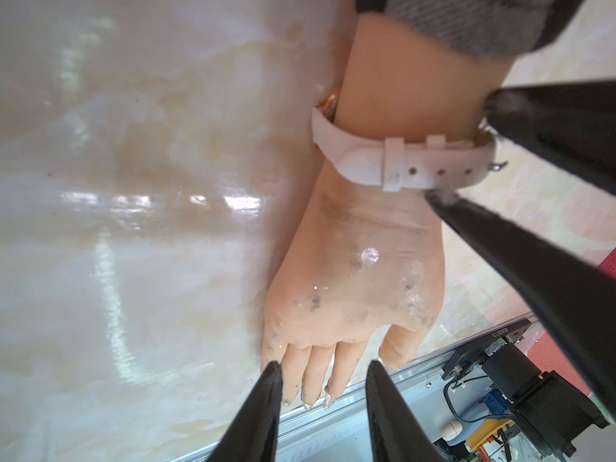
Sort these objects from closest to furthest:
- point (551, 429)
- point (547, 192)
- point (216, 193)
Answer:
1. point (216, 193)
2. point (547, 192)
3. point (551, 429)

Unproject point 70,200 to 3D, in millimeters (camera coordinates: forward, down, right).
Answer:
(88, -9, -74)

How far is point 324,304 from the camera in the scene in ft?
0.39

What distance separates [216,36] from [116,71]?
2.9 cm

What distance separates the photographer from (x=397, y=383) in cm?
33.2

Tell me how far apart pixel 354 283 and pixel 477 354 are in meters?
0.40

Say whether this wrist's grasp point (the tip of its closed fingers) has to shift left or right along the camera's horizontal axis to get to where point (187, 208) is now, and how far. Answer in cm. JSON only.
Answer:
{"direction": "left", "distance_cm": 5.3}

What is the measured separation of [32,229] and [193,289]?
5.6 centimetres

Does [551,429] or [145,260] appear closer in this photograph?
[145,260]

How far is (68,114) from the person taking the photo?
76mm

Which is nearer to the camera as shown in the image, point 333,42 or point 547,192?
point 333,42

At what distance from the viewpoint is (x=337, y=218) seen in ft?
0.32

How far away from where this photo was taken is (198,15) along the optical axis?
74mm

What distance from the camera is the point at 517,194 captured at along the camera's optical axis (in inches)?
7.59

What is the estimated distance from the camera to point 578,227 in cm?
29.2

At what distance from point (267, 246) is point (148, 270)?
4.9cm

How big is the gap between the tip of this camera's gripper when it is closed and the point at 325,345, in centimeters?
4.7

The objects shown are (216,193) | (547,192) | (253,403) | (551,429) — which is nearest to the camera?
(253,403)

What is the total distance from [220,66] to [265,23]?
0.061ft

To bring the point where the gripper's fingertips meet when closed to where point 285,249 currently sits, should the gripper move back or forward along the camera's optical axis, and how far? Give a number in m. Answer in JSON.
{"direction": "forward", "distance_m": 0.036}

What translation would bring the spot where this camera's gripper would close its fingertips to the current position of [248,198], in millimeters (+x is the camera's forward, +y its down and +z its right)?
(14, -62, -32)

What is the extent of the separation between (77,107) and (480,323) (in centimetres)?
42.9

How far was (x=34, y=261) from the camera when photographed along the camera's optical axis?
9.4 centimetres

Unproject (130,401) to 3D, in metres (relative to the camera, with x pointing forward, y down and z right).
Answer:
(0.151, 0.087, -0.096)

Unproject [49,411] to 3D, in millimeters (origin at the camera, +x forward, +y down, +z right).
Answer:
(132, 80, -121)

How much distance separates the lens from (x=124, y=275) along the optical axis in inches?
4.25
